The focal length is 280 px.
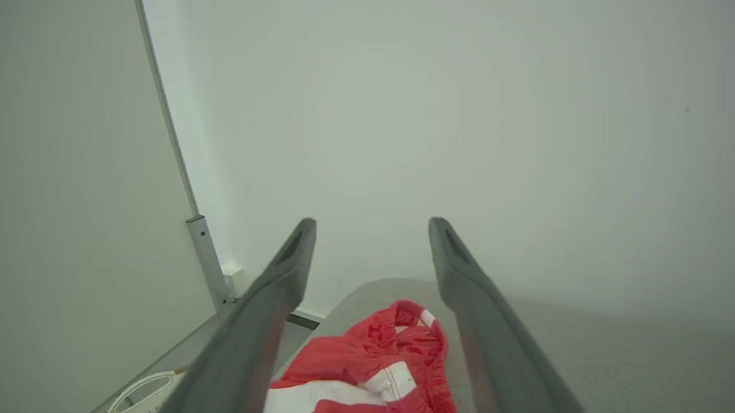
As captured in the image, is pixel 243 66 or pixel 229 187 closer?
pixel 243 66

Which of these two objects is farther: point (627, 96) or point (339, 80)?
point (339, 80)

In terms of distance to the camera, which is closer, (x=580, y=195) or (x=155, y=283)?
(x=580, y=195)

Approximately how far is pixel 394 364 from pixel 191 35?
0.882 m

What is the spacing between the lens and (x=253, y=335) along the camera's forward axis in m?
0.065

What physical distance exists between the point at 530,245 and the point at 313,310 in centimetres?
57.6

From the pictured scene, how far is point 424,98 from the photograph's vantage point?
1.610 ft

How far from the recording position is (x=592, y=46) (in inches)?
14.60

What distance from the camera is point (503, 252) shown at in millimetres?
511

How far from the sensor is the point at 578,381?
0.875ft

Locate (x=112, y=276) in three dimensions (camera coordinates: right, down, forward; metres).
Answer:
(-0.560, 0.124, 0.583)

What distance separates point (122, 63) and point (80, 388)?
2.280ft

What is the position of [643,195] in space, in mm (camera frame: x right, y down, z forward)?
(405, -37, 396)

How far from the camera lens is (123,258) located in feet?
1.963

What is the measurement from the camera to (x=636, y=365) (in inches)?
10.90

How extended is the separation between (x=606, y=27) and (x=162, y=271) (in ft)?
3.188

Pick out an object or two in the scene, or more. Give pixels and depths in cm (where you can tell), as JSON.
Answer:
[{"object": "metal post", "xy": [201, 253], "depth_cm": 74.2}, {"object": "white cable", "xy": [144, 384]}, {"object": "garment", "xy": [373, 362], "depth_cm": 23.4}]

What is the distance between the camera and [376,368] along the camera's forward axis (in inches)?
9.02
